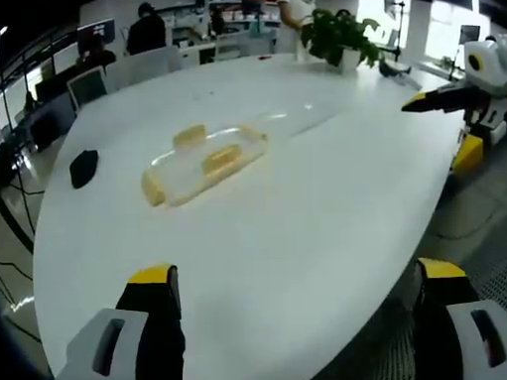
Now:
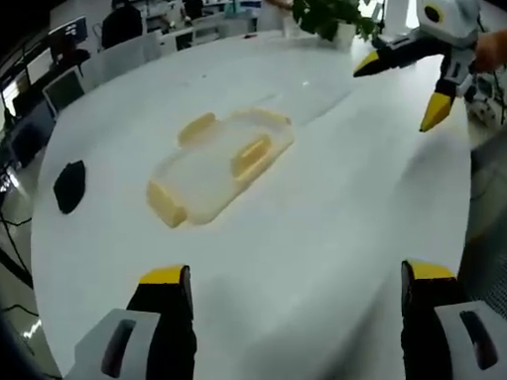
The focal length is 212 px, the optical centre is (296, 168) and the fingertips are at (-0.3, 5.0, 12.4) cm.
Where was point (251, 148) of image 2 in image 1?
[220, 154]
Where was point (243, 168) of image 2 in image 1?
[212, 168]
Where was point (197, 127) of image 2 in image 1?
[189, 134]
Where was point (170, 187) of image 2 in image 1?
[156, 176]
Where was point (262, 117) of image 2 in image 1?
[243, 131]
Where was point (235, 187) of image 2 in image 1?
[206, 181]
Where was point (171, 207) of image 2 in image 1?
[154, 191]
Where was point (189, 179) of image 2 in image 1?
[174, 173]
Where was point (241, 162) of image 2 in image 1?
[210, 163]
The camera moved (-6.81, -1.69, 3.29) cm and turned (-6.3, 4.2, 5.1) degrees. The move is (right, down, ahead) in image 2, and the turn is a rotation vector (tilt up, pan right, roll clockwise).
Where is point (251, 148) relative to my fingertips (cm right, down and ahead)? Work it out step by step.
In image 1: (220, 154)
Lens distortion: too large to triangulate
Estimated depth ≈ 20.3 cm
Right of the camera = (x − centre x) × depth / focal length = (251 − 296) × 20.3 / 212 = -4.3 cm
Down from the camera = (y − centre y) × depth / focal length = (148 − 168) × 20.3 / 212 = -1.9 cm
Offset = (right, down, depth) − fingertips = (-4.3, -1.9, 20.3) − (-0.3, 5.0, 12.4) = (-4.0, -6.9, 7.9) cm
Would closing now pinch that exact spot? no
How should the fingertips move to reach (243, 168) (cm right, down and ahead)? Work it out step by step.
In image 1: (212, 168)
Lens distortion: too large to triangulate
Estimated depth ≈ 20.0 cm
Right of the camera = (x − centre x) × depth / focal length = (243 − 296) × 20.0 / 212 = -5.0 cm
Down from the camera = (y − centre y) × depth / focal length = (168 − 168) × 20.0 / 212 = 0.0 cm
Offset = (right, down, depth) − fingertips = (-5.0, 0.0, 20.0) − (-0.3, 5.0, 12.4) = (-4.7, -5.0, 7.6) cm
Would closing now pinch that exact spot? no
